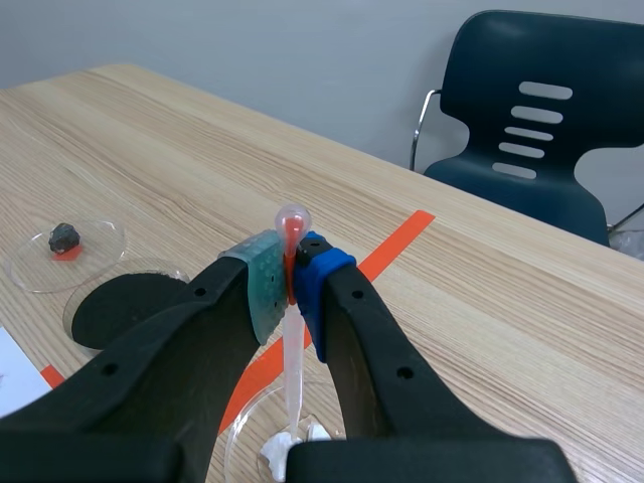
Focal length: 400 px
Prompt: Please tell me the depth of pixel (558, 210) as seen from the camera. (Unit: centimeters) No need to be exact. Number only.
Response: 91

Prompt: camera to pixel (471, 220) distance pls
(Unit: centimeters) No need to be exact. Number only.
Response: 40

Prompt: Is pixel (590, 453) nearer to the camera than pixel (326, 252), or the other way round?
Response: pixel (326, 252)

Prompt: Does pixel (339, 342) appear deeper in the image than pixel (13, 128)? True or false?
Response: false

